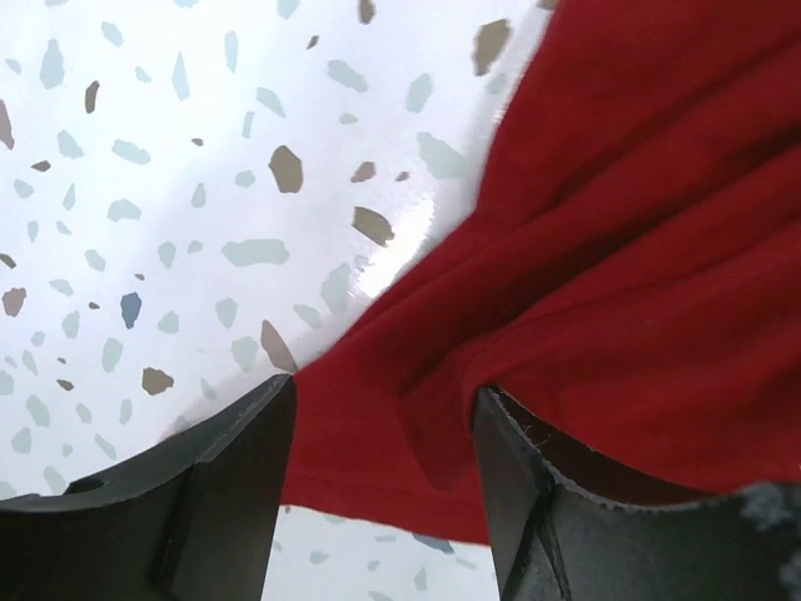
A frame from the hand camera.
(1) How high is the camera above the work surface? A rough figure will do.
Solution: around 7 in
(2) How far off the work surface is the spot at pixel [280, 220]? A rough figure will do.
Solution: around 0 in
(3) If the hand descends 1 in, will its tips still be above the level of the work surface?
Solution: yes
